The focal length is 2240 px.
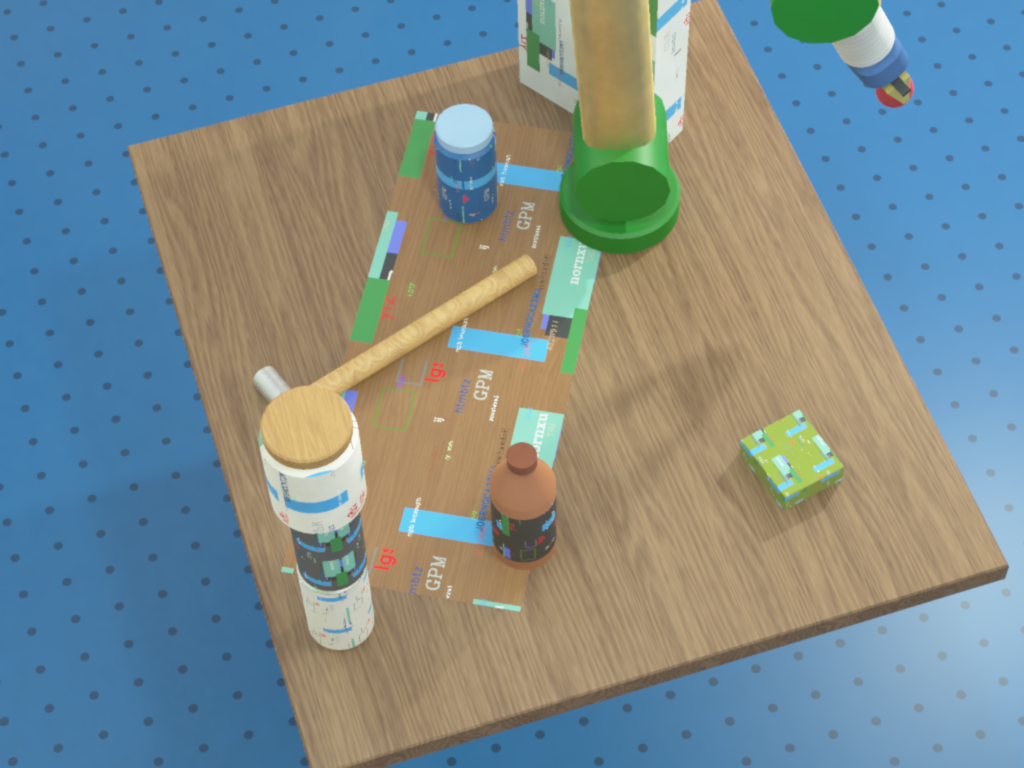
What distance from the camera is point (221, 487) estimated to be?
3.074 meters

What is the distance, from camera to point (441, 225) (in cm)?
251.4

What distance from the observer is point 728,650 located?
2.208 m

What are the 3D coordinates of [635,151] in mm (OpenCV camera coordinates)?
(131, -247, 2378)

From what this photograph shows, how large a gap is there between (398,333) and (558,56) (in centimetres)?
38.9

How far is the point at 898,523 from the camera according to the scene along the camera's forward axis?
2.284 metres

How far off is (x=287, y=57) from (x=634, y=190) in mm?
1251

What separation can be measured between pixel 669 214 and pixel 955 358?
0.844 metres

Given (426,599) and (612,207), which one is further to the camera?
(612,207)

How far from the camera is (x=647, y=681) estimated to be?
2.205m

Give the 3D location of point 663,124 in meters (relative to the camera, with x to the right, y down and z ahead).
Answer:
(0.165, -0.282, 2.433)

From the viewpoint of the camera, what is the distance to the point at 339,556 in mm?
2061

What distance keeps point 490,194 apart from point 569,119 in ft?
0.572

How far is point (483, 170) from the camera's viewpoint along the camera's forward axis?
2442 millimetres

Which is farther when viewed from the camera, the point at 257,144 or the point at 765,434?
the point at 257,144

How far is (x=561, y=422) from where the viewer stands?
92.99 inches

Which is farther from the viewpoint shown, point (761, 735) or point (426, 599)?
point (761, 735)
